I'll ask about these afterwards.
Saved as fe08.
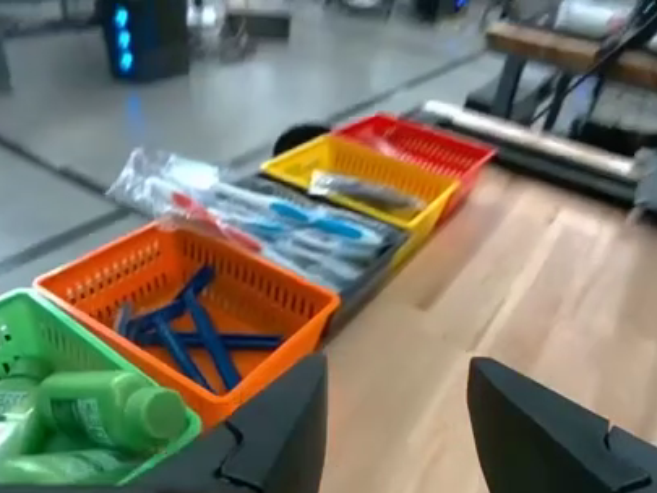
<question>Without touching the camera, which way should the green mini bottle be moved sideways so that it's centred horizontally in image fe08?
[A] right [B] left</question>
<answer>A</answer>
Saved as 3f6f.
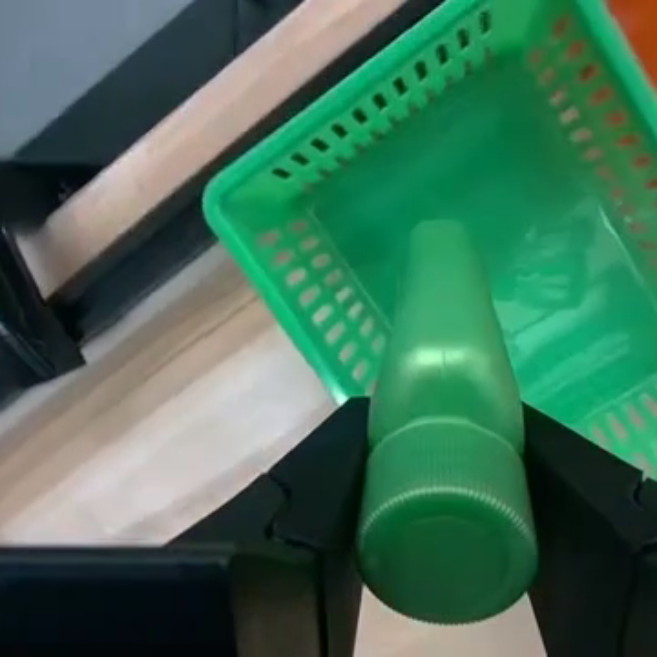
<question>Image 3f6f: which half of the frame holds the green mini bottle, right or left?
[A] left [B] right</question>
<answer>B</answer>
